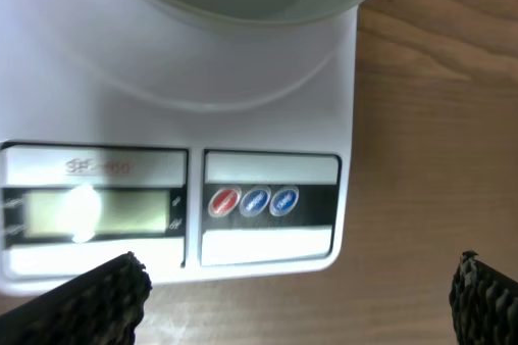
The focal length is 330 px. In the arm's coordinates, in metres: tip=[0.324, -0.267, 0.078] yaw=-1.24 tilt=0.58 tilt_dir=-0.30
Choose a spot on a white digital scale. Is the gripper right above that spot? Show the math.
White digital scale: at (164, 130)
Where the gripper would land: (248, 232)
Gap right in the picture ≈ -0.038 m
Gap up in the picture ≈ 0.047 m
Picture right, in the arm's axes = (cos(yaw), sin(yaw)) = (cos(-1.24), sin(-1.24)) = (0.325, -0.946)
Picture up, in the arm's axes = (-sin(yaw), cos(yaw)) = (0.946, 0.325)
Move = gap right · picture right + gap up · picture up = -0.038 · (0.325, -0.946) + 0.047 · (0.946, 0.325) = (0.032, 0.051) m
New position = tip + move = (0.324, -0.267) + (0.032, 0.051) = (0.356, -0.216) m
Distance to move = √(0.032² + 0.051²) = 0.060 m
Lined up (within 0.02 m)? 0.060 ≥ 0.02, so no
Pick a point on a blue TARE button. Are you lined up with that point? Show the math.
Blue TARE button: at (285, 198)
Where the gripper would land: (248, 232)
Gap right in the picture ≈ 0.017 m
Gap up in the picture ≈ 0.016 m
Picture right, in the arm's axes = (cos(yaw), sin(yaw)) = (cos(-1.24), sin(-1.24)) = (0.325, -0.946)
Picture up, in the arm's axes = (-sin(yaw), cos(yaw)) = (0.946, 0.325)
Move = gap right · picture right + gap up · picture up = 0.017 · (0.325, -0.946) + 0.016 · (0.946, 0.325) = (0.021, -0.011) m
New position = tip + move = (0.324, -0.267) + (0.021, -0.011) = (0.345, -0.278) m
Distance to move = √(0.021² + (-0.011)²) = 0.024 m
Lined up (within 0.02 m)? 0.024 ≥ 0.02, so no
